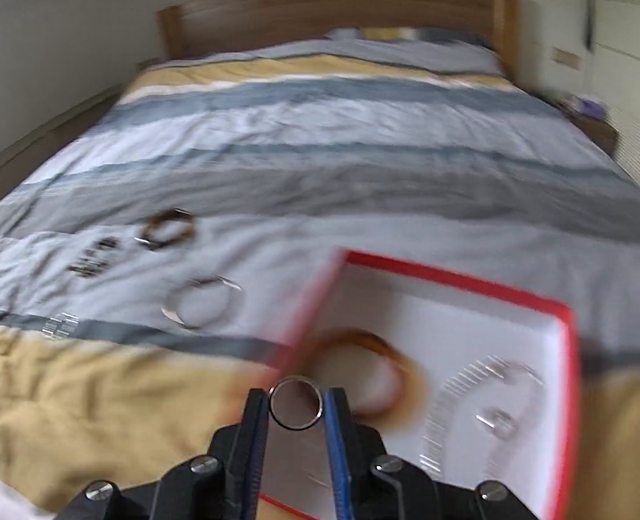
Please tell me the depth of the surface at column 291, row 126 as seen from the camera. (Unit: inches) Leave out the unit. 28.0
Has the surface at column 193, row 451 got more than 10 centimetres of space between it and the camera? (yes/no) yes
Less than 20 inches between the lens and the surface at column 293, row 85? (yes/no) no
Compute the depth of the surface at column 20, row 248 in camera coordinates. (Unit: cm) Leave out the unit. 45.9
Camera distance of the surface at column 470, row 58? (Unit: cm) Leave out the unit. 120.7
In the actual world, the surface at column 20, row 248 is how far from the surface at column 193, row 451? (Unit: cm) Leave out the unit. 54.8
